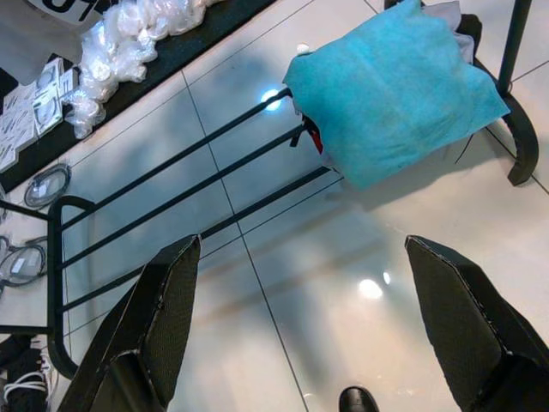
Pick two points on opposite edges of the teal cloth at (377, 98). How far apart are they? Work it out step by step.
Real size ≈ 25.3 cm
Endpoints: (320, 129), (460, 56)
Apparent size = √((460 − 320)² + (129 − 56)²) = 158 px
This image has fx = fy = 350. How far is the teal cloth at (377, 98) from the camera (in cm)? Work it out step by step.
Distance from the camera = focal length × real size ÷ apparent size = 350 × 25.3 ÷ 158 = 56.0 cm
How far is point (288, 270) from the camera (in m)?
0.729
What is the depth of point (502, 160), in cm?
64.2
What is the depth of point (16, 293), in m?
0.975
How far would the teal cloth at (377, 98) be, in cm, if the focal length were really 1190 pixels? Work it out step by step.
Distance from the camera = focal length × real size ÷ apparent size = 1190 × 25.3 ÷ 158 = 190.6 cm
